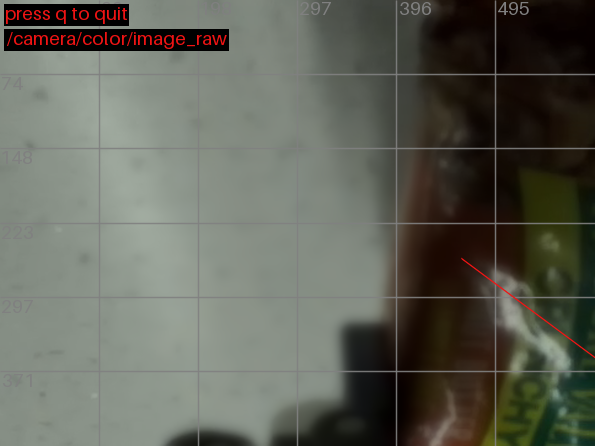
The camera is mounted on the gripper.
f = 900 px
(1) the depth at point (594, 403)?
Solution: about 13.6 centimeters
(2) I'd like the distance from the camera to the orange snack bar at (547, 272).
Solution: about 12.6 centimeters
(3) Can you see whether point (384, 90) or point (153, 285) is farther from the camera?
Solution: point (153, 285)
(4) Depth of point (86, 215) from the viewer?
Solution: about 17.7 centimeters
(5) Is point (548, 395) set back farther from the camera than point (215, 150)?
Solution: no
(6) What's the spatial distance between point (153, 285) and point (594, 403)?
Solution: about 9.5 centimeters
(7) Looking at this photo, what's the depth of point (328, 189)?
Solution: about 17.3 centimeters
